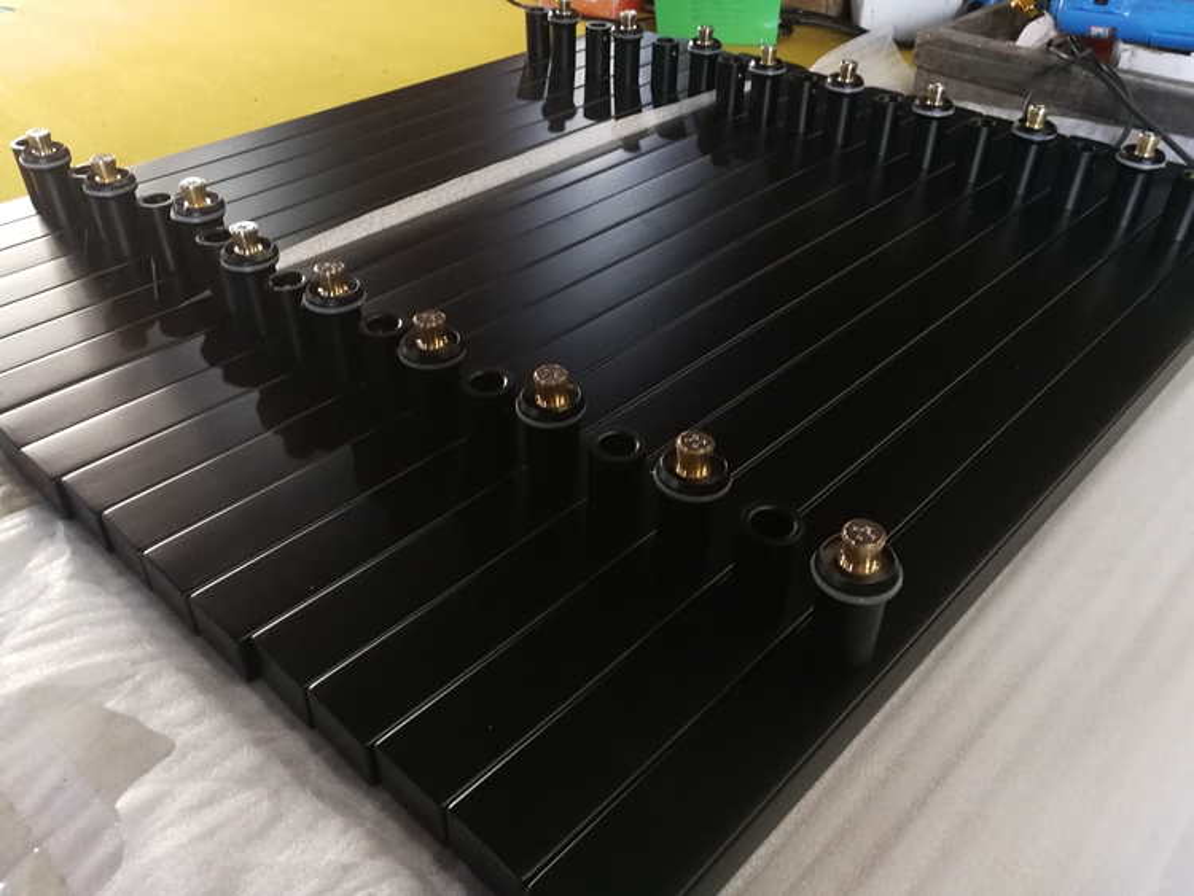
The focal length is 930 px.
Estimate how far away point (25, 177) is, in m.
0.707
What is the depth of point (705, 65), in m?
0.874
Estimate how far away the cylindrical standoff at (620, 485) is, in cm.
42.4
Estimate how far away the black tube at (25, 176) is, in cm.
71.9
